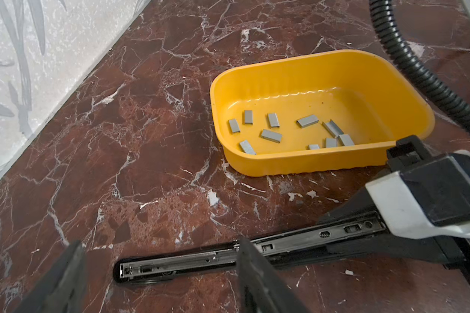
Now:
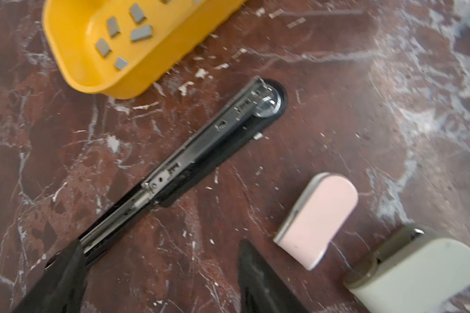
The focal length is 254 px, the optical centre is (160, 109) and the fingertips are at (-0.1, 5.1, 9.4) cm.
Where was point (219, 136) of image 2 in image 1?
[321, 242]
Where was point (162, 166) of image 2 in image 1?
[256, 240]
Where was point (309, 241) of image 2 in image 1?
out of view
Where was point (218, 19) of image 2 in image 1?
[344, 166]
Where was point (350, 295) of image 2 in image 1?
out of view
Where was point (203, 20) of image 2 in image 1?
[334, 161]
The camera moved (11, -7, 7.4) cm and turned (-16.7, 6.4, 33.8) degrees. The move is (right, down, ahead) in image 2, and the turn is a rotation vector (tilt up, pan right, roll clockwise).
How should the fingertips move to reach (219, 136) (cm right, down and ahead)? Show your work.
Same point in image 1: (321, 242)
Lens distortion: small
Without the rotation = (321, 242) rotated by (16.7, -6.4, -33.8) degrees = (299, 68)
Parallax in x = 299 − 219 = 80 px
Pixels from centre = 299 − 160 = 139 px
Depth = (focal length × move right − pixels from centre × move ahead) ÷ parallax = (254 × 11 − 139 × 7.4) ÷ 80 = (2794 − 1028.6) ÷ 80 = 1765.4 ÷ 80 = 22.1 cm
Right of the camera = (x − centre x) × depth ÷ focal length = (219 − 160) × 22.1 ÷ 254 = 5.1 cm
Down from the camera = (y − centre y) × depth ÷ focal length = (136 − 109) × 22.1 ÷ 254 = 2.3 cm
Offset = (right, down, depth) − fingertips = (5.1, 2.3, 22.1) − (-0.1, 5.1, 9.4) = (5.2, -2.8, 12.7) cm
Would closing now pinch that exact spot? no
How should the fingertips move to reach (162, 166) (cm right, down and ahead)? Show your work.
Same point in image 1: (256, 240)
Lens distortion: small
Without the rotation = (256, 240) rotated by (16.7, -6.4, -33.8) degrees = (251, 99)
Parallax in x = 251 − 162 = 89 px
Pixels from centre = 251 − 160 = 91 px
Depth = (focal length × move right − pixels from centre × move ahead) ÷ parallax = (254 × 11 − 91 × 7.4) ÷ 89 = (2794 − 673.4) ÷ 89 = 2120.6 ÷ 89 = 23.8 cm
Right of the camera ≈ 0.1 cm
Down from the camera ≈ 5.0 cm
Offset = (right, down, depth) − fingertips = (0.1, 5.0, 23.8) − (-0.1, 5.1, 9.4) = (0.2, -0.1, 14.4) cm
Would closing now pinch that exact spot? no
